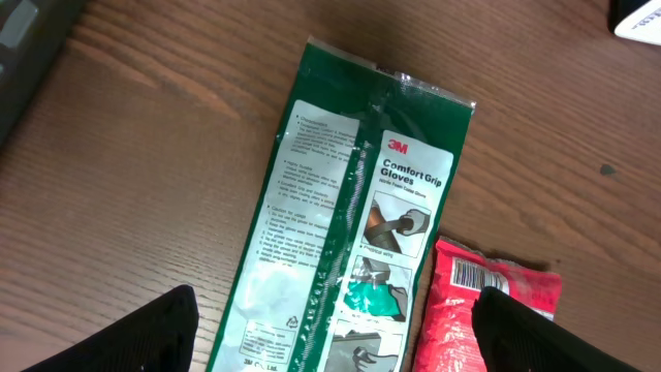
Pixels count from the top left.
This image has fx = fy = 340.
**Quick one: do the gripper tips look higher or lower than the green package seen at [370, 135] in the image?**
lower

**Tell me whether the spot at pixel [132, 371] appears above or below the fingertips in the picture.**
below

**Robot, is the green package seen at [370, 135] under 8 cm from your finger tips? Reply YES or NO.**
NO

